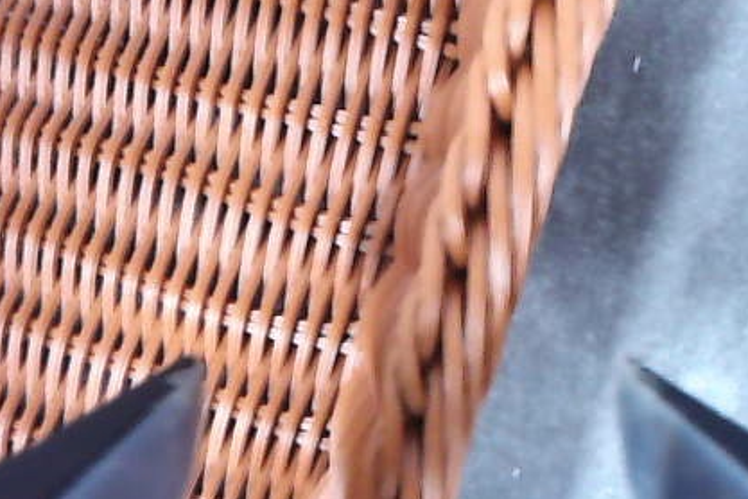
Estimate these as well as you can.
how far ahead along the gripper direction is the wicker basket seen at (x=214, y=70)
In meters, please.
0.059 m
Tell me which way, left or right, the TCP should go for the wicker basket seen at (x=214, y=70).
left
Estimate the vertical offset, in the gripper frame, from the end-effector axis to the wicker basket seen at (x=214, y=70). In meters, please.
up: 0.039 m
